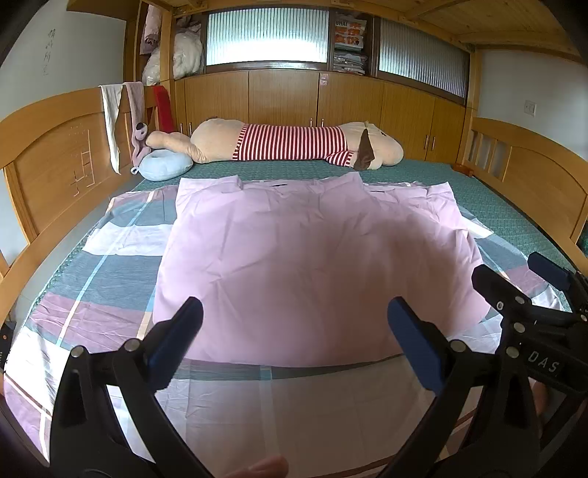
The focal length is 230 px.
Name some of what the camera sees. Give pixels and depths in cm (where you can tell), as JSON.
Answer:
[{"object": "long striped plush dog", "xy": [287, 143], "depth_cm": 100.2}, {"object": "large pink garment", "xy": [301, 250], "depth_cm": 28.8}, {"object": "blue ring cushion", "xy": [165, 165]}]

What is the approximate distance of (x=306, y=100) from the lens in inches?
43.41

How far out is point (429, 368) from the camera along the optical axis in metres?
0.061

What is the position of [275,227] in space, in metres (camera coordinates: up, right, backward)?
(0.010, -0.026, -0.311)

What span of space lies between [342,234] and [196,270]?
203 mm

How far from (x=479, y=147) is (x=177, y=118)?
197.5 centimetres

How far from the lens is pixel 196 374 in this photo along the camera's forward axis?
24.3cm

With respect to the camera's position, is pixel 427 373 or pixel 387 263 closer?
pixel 427 373

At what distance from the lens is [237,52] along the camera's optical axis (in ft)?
3.176

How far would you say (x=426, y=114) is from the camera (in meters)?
1.126

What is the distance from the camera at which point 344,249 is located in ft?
0.954

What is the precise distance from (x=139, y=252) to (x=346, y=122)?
3.970ft

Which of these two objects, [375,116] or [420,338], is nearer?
[420,338]

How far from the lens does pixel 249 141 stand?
3.206 ft

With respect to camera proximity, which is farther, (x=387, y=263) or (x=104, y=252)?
(x=104, y=252)

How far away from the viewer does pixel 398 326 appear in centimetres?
9.4

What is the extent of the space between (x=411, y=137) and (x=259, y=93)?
3.187ft

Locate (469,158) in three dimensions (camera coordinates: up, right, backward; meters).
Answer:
(0.549, 1.264, -1.195)
